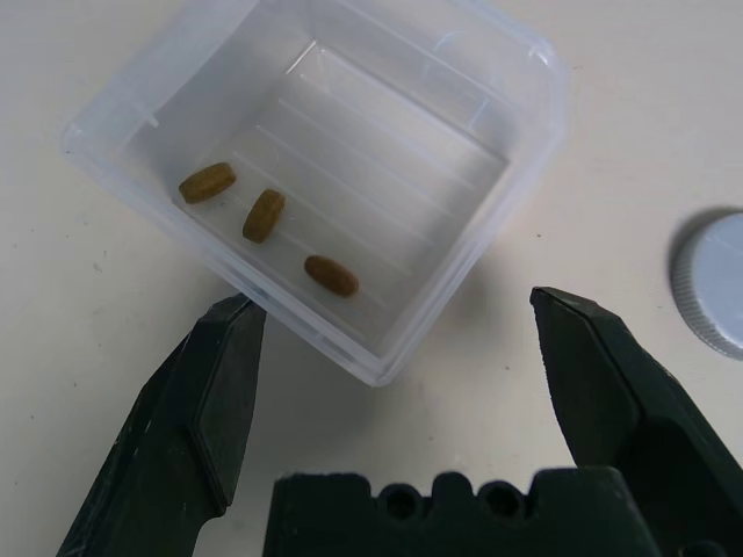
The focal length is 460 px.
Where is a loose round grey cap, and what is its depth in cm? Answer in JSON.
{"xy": [711, 284], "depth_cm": 14.5}
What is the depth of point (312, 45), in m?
0.180
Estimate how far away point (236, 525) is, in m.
0.138
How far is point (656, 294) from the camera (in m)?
0.151
